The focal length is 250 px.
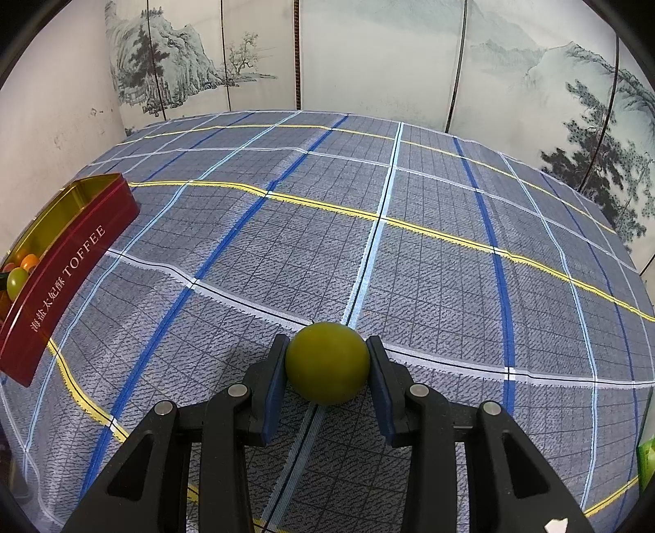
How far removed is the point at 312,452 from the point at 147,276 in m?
0.164

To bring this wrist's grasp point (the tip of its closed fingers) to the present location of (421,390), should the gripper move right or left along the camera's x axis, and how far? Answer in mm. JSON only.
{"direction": "right", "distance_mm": 31}

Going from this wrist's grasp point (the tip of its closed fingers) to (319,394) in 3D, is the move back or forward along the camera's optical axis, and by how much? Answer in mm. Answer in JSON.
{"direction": "back", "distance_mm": 35}

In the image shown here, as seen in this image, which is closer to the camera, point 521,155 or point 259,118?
point 259,118

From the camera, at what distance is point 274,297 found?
14.8cm

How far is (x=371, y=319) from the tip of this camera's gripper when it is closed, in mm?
30

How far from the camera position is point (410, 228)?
7.50 inches

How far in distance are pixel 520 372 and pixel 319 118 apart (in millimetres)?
471

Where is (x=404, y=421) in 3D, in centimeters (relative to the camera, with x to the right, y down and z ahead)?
(2.5, 4.4, 6.6)

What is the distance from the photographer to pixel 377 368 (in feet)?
0.297

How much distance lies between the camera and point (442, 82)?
511 millimetres

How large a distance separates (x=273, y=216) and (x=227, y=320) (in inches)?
3.82

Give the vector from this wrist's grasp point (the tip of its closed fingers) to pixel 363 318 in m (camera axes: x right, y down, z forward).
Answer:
(0.021, -0.014, 0.010)

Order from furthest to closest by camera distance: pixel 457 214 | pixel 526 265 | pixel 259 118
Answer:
pixel 259 118 → pixel 457 214 → pixel 526 265

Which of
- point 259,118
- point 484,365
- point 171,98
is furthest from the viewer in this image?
point 171,98

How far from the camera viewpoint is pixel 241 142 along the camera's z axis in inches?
12.70

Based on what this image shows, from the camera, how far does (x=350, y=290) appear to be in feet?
0.497

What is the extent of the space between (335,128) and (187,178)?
0.795 feet

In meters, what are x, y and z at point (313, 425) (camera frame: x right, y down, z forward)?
(-0.005, 0.068, 0.102)

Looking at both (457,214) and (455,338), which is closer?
(455,338)

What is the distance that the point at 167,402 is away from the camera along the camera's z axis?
0.213ft

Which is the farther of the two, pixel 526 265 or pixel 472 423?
pixel 526 265

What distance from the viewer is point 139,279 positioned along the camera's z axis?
0.507 ft

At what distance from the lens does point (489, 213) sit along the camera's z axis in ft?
0.698

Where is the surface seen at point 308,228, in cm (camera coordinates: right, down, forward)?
(-1.3, -3.7, 18.7)

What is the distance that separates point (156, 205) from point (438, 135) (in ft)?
1.487

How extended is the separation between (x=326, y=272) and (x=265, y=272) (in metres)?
0.039
